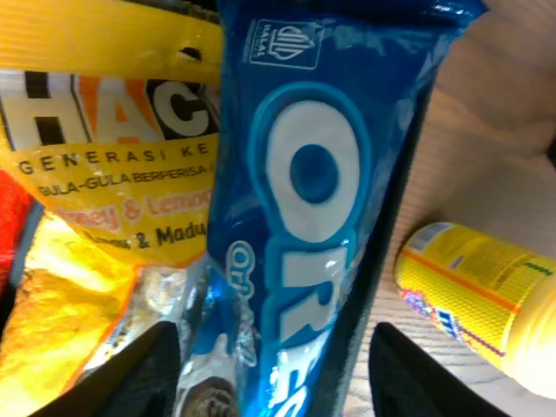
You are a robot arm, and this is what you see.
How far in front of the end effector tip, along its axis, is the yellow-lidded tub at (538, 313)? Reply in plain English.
The approach-axis offset between the TCP and the yellow-lidded tub is 1.8 inches.
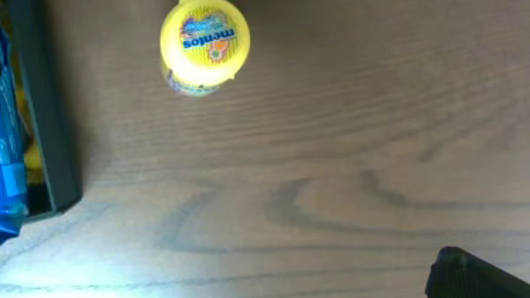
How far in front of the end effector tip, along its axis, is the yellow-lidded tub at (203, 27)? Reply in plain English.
The approach-axis offset between the TCP and the yellow-lidded tub is 8.2 inches.
